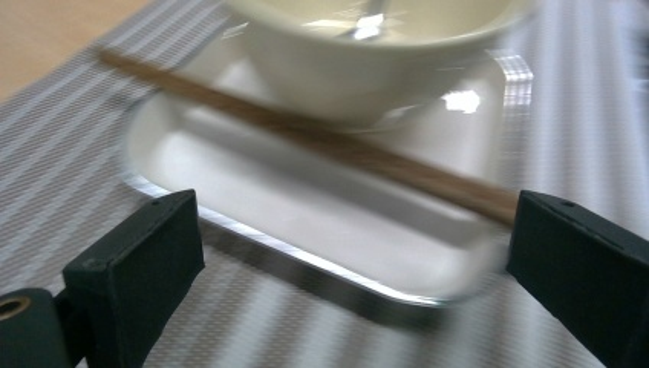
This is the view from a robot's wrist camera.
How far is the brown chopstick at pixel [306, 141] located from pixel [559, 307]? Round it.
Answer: 0.10 meters
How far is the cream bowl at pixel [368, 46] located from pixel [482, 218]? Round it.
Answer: 0.08 meters
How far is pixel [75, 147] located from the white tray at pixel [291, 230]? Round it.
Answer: 0.11 meters
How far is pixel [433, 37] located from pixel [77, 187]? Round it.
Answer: 0.18 meters
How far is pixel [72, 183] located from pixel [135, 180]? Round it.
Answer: 0.04 meters
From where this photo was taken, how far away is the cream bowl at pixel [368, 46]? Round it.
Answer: 0.09 meters
